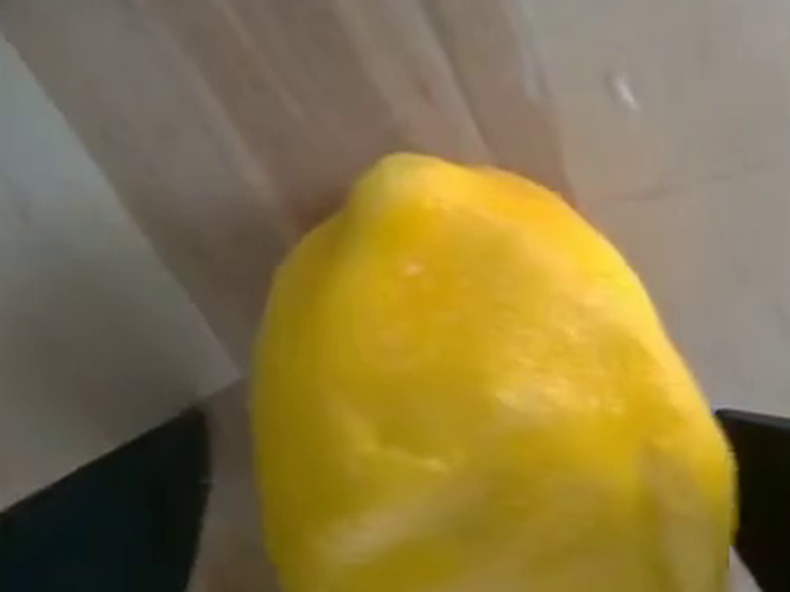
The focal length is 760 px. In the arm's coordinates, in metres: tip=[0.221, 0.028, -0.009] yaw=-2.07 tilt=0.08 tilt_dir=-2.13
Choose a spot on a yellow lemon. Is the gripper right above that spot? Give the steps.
Yellow lemon: at (481, 430)
Where the gripper would land: (464, 442)
Offset right in the picture ≈ -0.005 m (measured in the arm's xy plane; from this camera angle, the point appears right of the landing spot)
Offset up in the picture ≈ 0.019 m
Picture right, in the arm's axes = (cos(yaw), sin(yaw)) = (cos(-2.07), sin(-2.07)) = (-0.479, -0.878)
Picture up, in the arm's axes = (-sin(yaw), cos(yaw)) = (0.878, -0.479)
Move = offset right × picture right + offset up × picture up = -0.005 × (-0.479, -0.878) + 0.019 × (0.878, -0.479) = (0.019, -0.005) m
New position = tip + move = (0.221, 0.028) + (0.019, -0.005) = (0.240, 0.023) m
Length of the move = √(0.019² + (-0.005)²) = 0.01965 m
Lined up (within 0.02 m)? 0.01965 < 0.02, so yes
